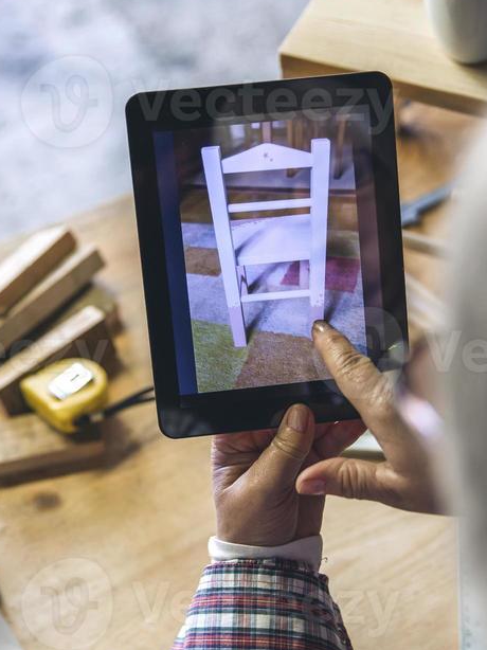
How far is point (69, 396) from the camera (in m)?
0.82
